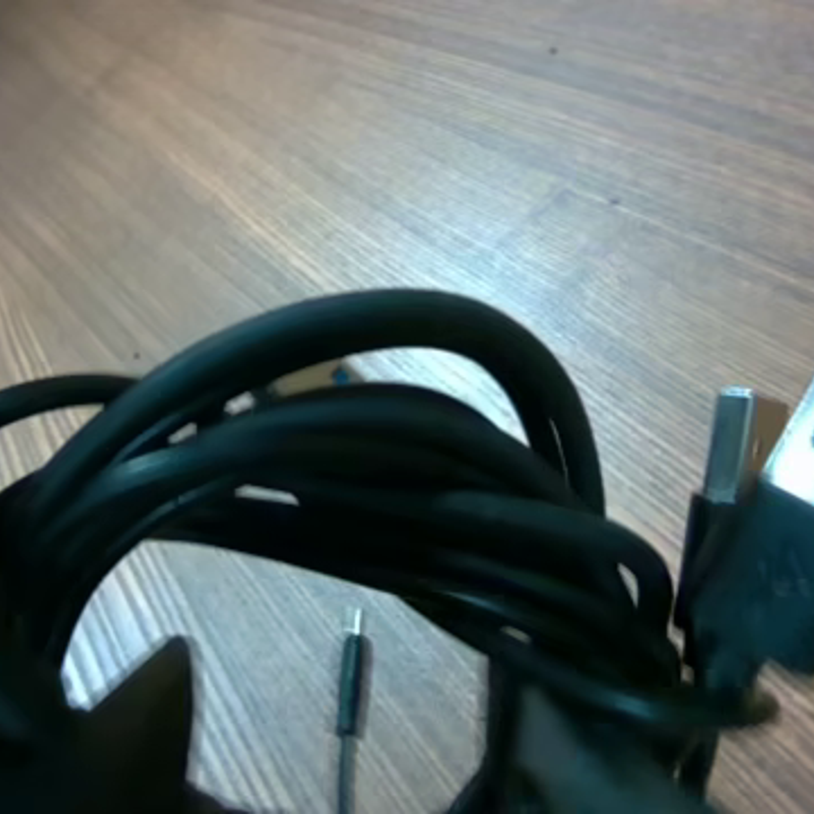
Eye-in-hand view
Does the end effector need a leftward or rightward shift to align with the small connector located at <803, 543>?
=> right
